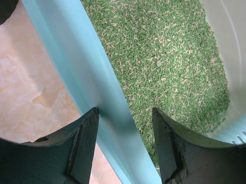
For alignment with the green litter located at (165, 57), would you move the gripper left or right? Right
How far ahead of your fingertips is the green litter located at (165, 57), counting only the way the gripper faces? 14.0 centimeters
